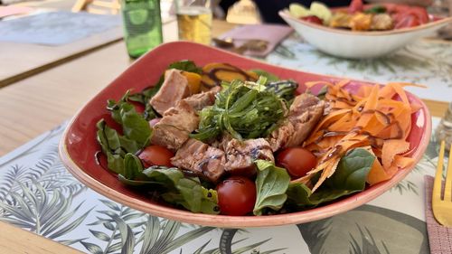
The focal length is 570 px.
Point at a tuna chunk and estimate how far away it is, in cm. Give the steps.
Position in the image: (297, 122)
Endpoints: (274, 151), (317, 98)
Size in pixels = sqrt((317 - 274)^2 + (151 - 98)^2) = 68 px
Physical size ≈ 5.0 cm
Depth = focal length * physical size / size in pixels = 570 * 5.0 / 68 = 41.9 cm
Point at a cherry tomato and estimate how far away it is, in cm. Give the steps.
Position in the image: (296, 161)
Endpoints: (277, 157), (316, 164)
Size in pixels = sqrt((316 - 277)^2 + (164 - 157)^2) = 40 px
Physical size ≈ 2.7 cm
Depth = focal length * physical size / size in pixels = 570 * 2.7 / 40 = 38.5 cm
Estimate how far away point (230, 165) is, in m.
0.370
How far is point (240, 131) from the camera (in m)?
0.402
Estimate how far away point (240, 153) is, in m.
0.377
